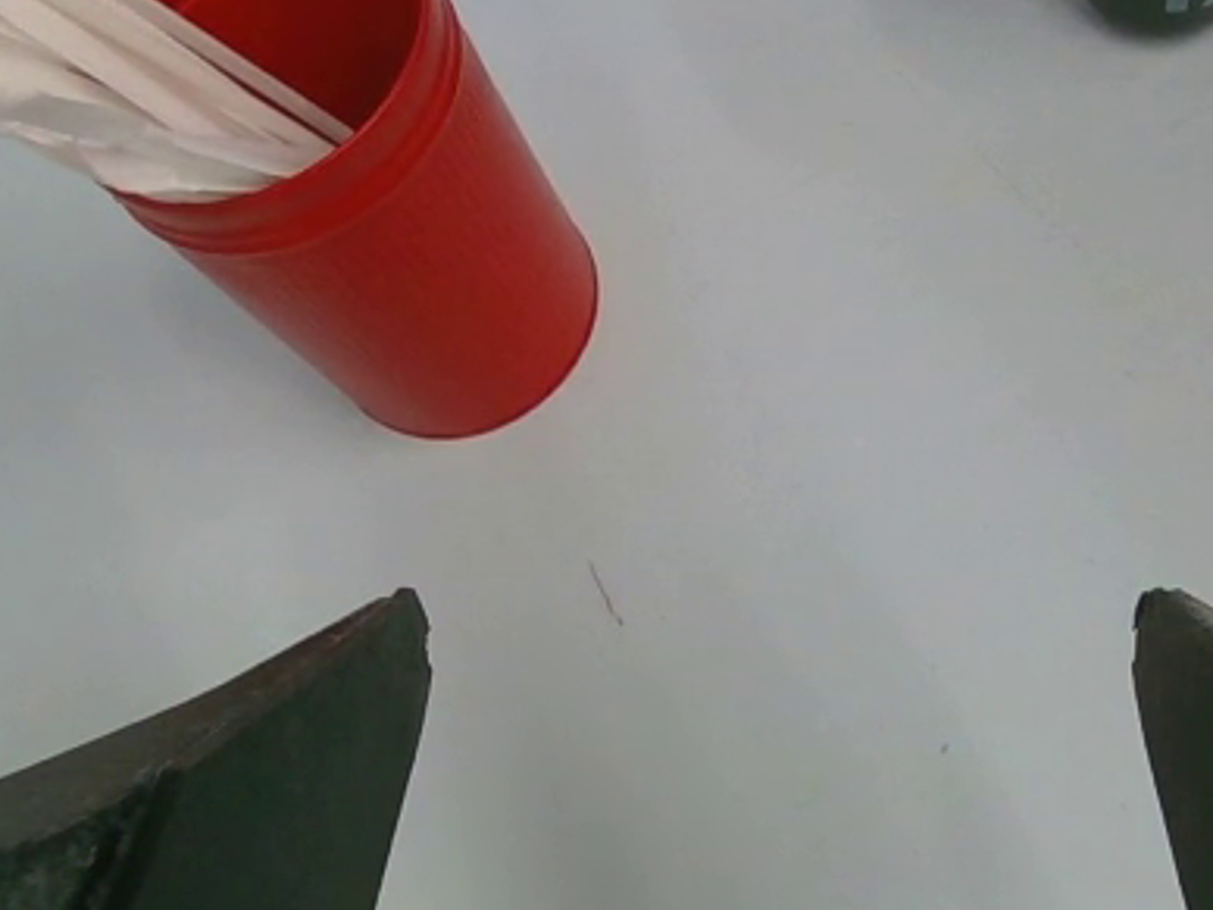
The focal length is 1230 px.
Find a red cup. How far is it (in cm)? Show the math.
Position in the image: (420, 267)
Edges: (187, 261), (492, 89)
Span in pixels = √((492 - 187)² + (261 - 89)²) = 350 px
Real span ≈ 9.8 cm
Depth = focal length · real span / span in pixels = 1230 · 9.8 / 350 = 34.4 cm
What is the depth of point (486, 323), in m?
0.394
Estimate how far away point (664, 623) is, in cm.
41.3
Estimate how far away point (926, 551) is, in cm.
40.8
